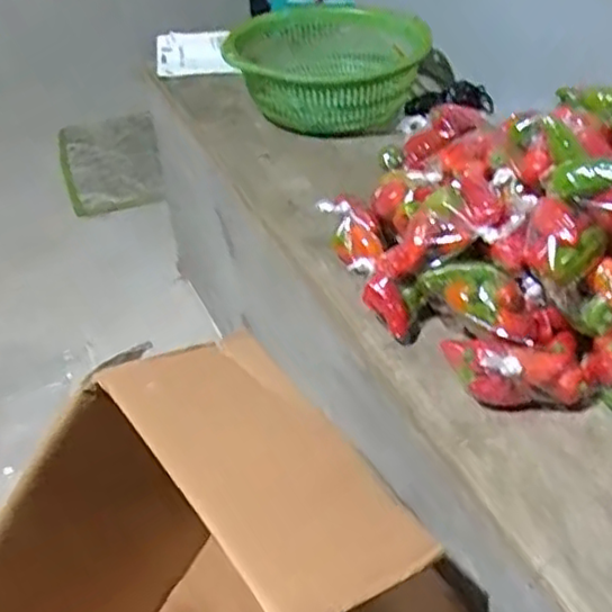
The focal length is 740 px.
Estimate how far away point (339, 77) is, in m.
1.113
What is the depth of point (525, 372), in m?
0.659
